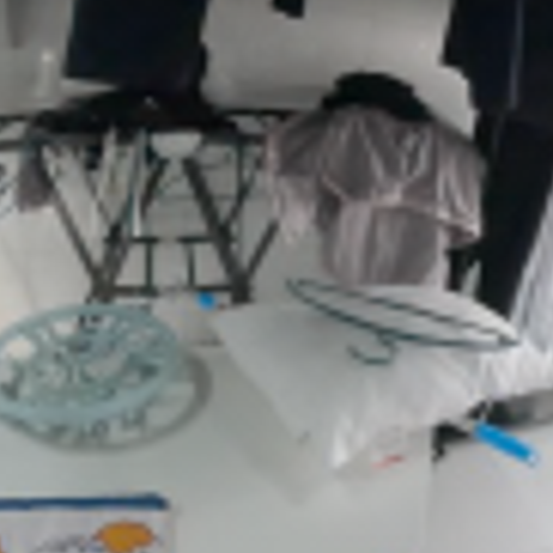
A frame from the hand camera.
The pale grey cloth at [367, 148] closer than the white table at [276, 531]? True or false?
False.
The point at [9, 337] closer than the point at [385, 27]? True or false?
True.
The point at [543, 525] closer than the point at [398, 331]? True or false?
False.
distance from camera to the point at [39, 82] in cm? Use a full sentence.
Seen from the camera, the point at [39, 82] lies at a depth of 158 centimeters.
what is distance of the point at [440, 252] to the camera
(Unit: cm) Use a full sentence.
The distance from the camera to the point at [440, 252] is 142 centimeters.
